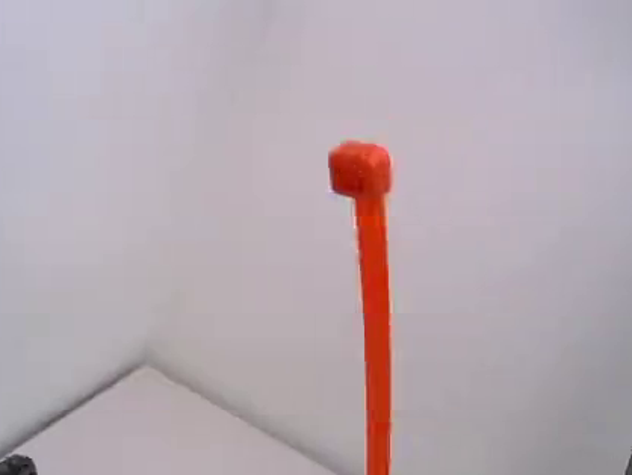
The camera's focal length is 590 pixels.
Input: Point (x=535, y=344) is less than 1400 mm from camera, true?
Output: yes
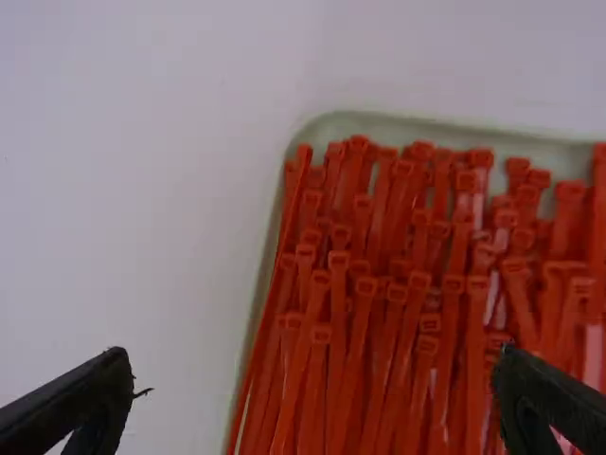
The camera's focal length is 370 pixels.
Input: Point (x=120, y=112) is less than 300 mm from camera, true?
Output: yes
